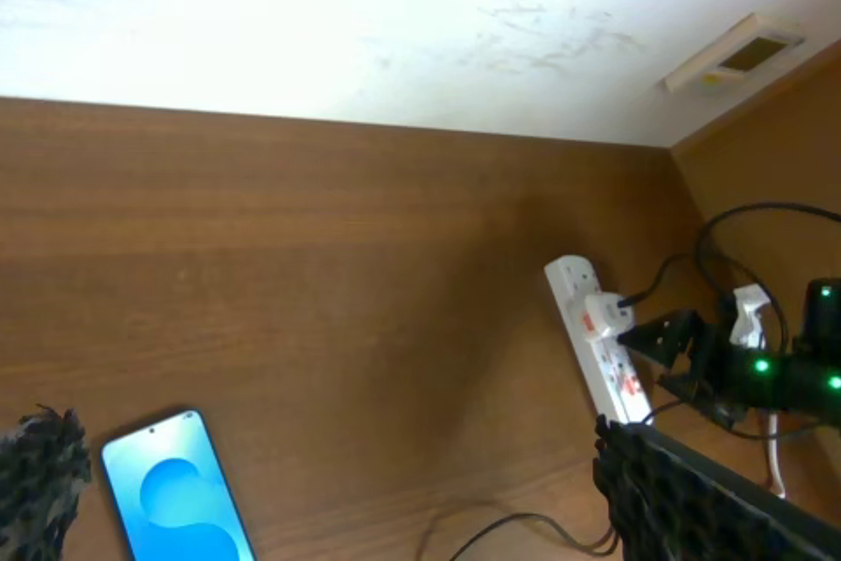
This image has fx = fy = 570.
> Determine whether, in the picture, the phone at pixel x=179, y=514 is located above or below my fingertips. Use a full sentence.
In the picture, the phone at pixel x=179, y=514 is below the fingertips.
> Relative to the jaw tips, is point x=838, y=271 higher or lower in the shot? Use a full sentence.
Point x=838, y=271 is higher in the shot.
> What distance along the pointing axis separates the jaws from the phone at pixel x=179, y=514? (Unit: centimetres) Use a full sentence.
Looking down the gripper's axis, the fingertips are behind the phone at pixel x=179, y=514 by 20.1cm.
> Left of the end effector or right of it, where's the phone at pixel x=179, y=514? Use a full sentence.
Relative to my fingers, the phone at pixel x=179, y=514 is on my left.
